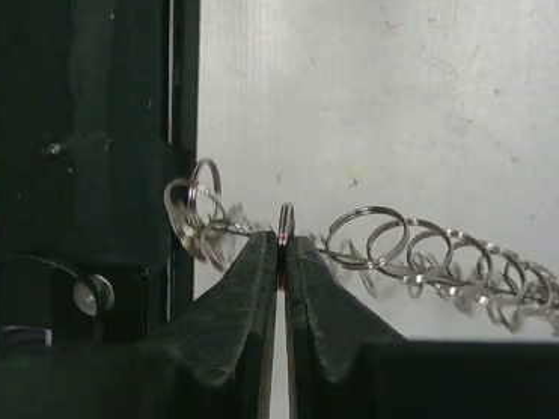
Q1. If I'm looking through this camera, how far away is the spot at pixel [418, 332]?
A) 40cm
B) 9cm
C) 4cm
D) 19cm
A1. A

Q2. What depth does the camera see the spot at pixel [186, 412] at?
A) 3cm
B) 5cm
A2. B

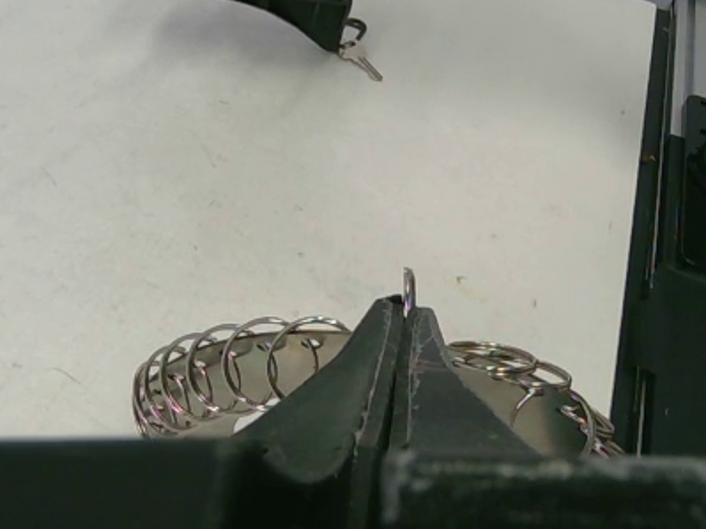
Q3. If I'm looking through this camera, how far away is the spot at pixel [76, 351]?
A) 337cm
B) 165cm
C) 39cm
D) 81cm
A3. C

Q4. What depth does the camera see the spot at pixel [496, 48] at?
A) 59cm
B) 41cm
C) 28cm
A4. A

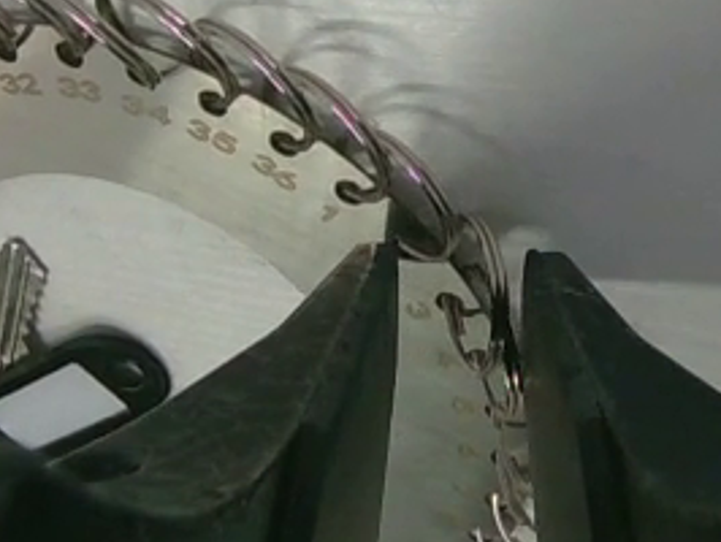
Q5. If I'm looking through this camera, how far away is the spot at pixel [277, 1]?
A) 28cm
B) 14cm
A5. B

Q6. What depth does the camera see the spot at pixel [570, 107] at?
A) 24cm
B) 8cm
C) 13cm
A6. C

